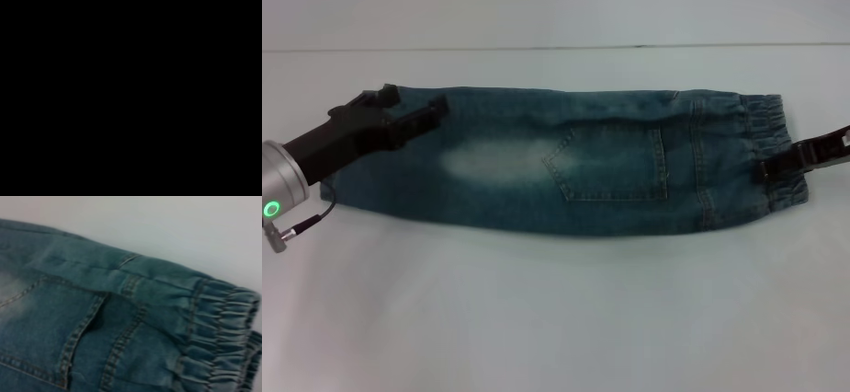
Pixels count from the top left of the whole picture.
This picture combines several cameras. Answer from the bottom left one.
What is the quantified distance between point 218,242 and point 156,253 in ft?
0.22

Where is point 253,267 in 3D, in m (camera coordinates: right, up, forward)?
(0.120, 0.026, 0.248)

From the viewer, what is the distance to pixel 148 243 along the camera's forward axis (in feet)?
0.99

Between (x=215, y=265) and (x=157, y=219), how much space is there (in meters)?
0.10

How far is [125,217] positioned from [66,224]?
90 millimetres

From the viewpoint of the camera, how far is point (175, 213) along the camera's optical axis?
1.009ft

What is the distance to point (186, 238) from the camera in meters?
0.29

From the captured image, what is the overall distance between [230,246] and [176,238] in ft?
0.20

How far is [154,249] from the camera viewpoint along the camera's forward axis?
0.29 meters

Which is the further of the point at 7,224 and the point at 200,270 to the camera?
the point at 7,224

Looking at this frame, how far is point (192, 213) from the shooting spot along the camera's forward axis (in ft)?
0.98

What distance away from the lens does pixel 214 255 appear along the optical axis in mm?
267

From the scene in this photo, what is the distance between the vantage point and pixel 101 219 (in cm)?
34.2

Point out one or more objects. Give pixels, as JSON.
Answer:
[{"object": "gathered waist", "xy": [222, 336]}]

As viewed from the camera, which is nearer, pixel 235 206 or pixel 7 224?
pixel 235 206

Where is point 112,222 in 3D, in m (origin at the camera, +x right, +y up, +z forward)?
(-0.025, 0.095, 0.334)

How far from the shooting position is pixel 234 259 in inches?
10.15
